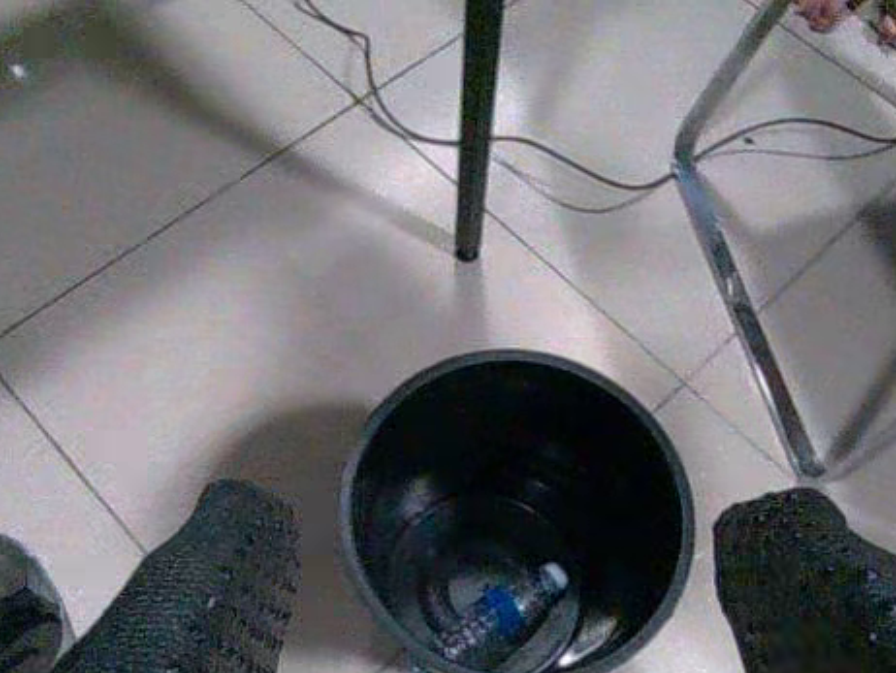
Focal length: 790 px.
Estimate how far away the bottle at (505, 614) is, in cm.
68.8
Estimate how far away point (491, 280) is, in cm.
86.1
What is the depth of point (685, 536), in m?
0.517
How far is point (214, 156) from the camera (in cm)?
90.4
